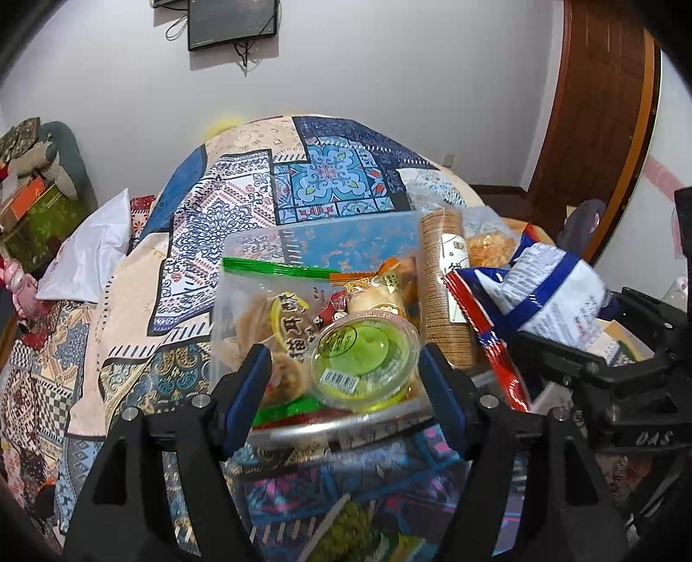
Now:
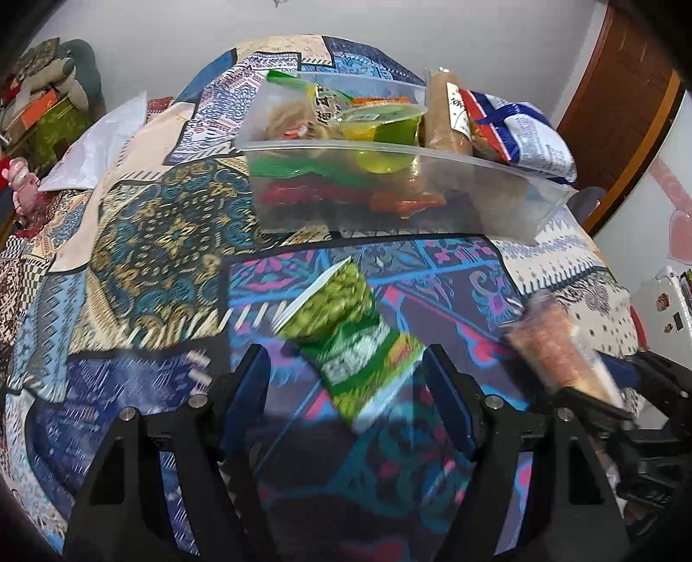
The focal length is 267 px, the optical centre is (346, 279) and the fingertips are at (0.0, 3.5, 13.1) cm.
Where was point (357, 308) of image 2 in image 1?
[358, 547]
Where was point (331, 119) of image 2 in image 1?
[306, 352]
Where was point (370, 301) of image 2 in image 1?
[370, 534]
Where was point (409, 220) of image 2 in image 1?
[408, 419]
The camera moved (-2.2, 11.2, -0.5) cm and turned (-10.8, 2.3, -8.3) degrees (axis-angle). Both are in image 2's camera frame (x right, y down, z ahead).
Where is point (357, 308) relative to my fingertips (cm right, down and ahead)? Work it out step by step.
Same point in image 1: (358, 547)
Lens distortion: too large to triangulate
Estimated depth ≈ 11.8 cm
Right of the camera = (x − centre x) × depth / focal length = (357 − 346) × 11.8 / 267 = 0.5 cm
Down from the camera = (y − centre y) × depth / focal length = (308 − 279) × 11.8 / 267 = 1.3 cm
From the fingertips = (right, down, depth) − fingertips = (0.5, 1.3, 11.8) − (0.0, 3.5, 13.1) = (0.5, -2.2, -1.3) cm
Would closing now pinch that exact spot? no
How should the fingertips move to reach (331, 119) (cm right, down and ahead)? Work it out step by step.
Same point in image 1: (306, 352)
Lens distortion: too large to triangulate
Estimated depth ≈ 13.8 cm
Right of the camera ≈ -0.9 cm
Down from the camera ≈ -9.6 cm
From the fingertips = (right, down, depth) − fingertips = (-0.9, -9.6, 13.8) − (0.0, 3.5, 13.1) = (-0.9, -13.1, 0.7) cm
Would closing now pinch that exact spot? no
